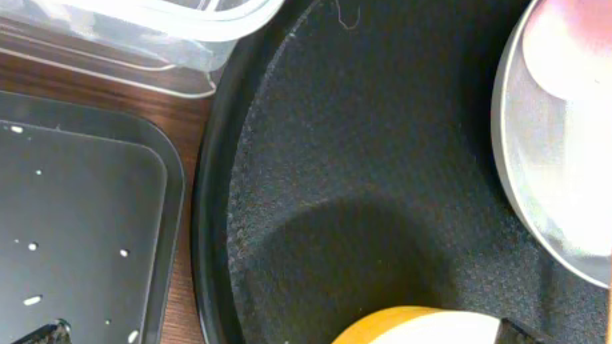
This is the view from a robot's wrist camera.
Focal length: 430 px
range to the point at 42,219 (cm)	18.3
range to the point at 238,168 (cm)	20.2
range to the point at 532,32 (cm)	21.9
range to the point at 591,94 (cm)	21.3
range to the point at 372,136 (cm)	21.8
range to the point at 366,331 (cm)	18.7
